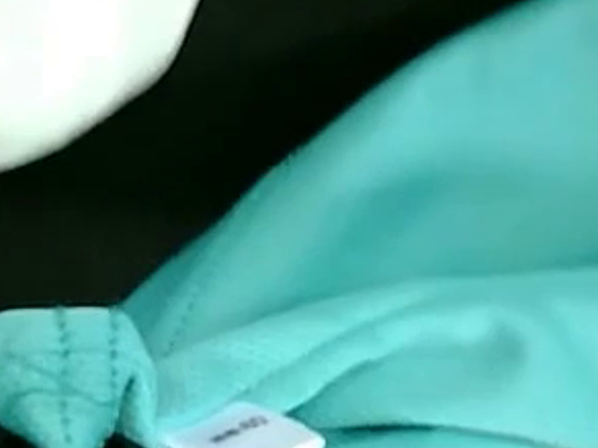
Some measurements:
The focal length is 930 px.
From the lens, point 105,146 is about 17.3 cm away.
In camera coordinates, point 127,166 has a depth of 17.4 cm.
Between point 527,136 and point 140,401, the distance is 8.4 cm.
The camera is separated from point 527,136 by 17.3 cm.
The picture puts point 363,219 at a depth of 16.7 cm.
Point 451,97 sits 16.7 cm from the camera.
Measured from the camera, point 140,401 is 13.2 cm away.
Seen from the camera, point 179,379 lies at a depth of 15.2 cm.
